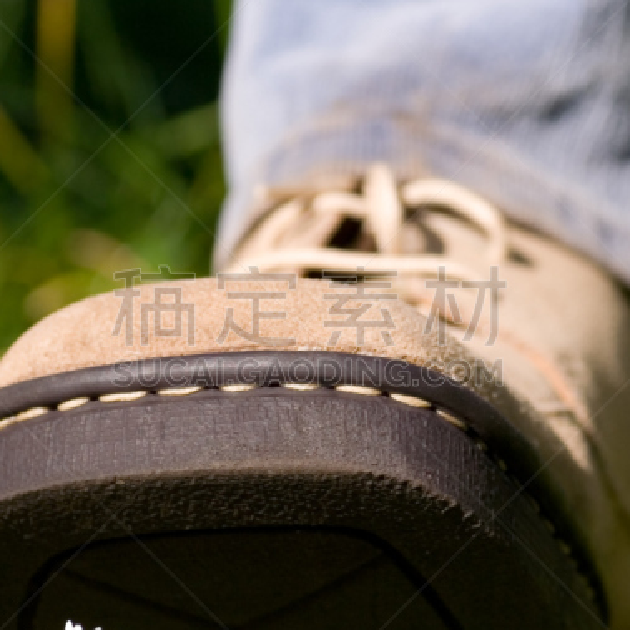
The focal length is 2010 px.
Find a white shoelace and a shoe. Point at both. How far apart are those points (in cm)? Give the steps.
White shoelace: pixel (379, 225), depth ≈ 37.8 cm
Shoe: pixel (321, 491), depth ≈ 29.5 cm
Offset in the image plane ≈ 4.5 cm
Depth offset = 37.8 - 29.5 = 8.3 cm
Distance = √(offset in the image plane² + depth offset²) = √(4.5² + 8.3²) = 9.4 cm
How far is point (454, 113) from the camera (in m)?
0.402
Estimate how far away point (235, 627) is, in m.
0.319
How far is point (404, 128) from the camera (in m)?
0.401
